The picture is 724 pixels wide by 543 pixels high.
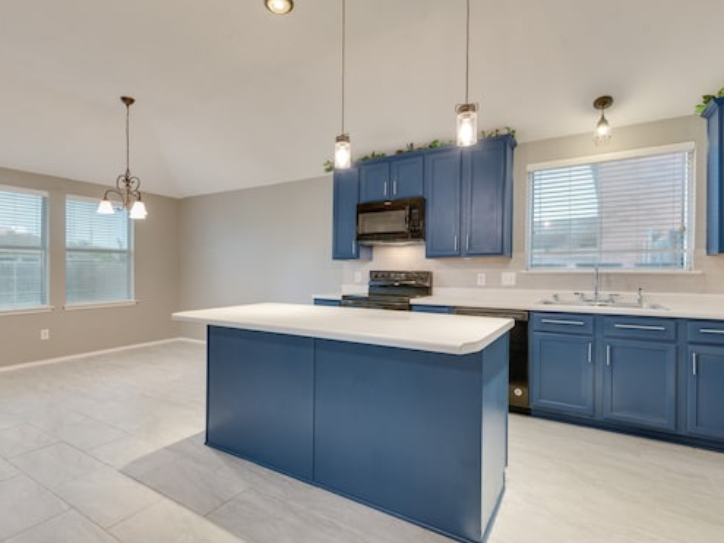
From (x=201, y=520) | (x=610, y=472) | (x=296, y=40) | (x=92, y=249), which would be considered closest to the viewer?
(x=201, y=520)

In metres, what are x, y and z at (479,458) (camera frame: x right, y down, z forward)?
(0.50, 0.81, 1.71)

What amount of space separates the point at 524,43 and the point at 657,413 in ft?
9.34

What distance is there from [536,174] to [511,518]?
2.99 meters

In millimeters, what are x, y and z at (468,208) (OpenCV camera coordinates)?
(1026, -611, 3794)

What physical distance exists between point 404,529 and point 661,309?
7.96 ft

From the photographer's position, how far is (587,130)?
355cm

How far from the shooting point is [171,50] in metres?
3.07

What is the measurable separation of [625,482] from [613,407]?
0.78 m

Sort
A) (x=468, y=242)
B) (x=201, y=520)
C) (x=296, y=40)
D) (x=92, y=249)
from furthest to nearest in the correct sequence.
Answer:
(x=92, y=249), (x=468, y=242), (x=296, y=40), (x=201, y=520)

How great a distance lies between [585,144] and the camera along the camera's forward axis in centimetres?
359

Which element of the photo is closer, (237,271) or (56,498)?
(56,498)

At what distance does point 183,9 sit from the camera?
2.62 metres

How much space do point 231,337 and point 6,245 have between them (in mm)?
3928

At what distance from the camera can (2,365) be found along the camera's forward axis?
14.2 feet

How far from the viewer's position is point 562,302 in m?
3.52

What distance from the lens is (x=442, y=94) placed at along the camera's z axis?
3.50 m

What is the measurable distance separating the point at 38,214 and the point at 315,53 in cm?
411

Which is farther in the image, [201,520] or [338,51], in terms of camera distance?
[338,51]

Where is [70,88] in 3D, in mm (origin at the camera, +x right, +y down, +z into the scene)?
(-2800, -1758, 3591)

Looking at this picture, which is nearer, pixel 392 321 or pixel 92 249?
pixel 392 321

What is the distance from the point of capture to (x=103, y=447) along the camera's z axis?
2.59 meters

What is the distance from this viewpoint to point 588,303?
3.35 m
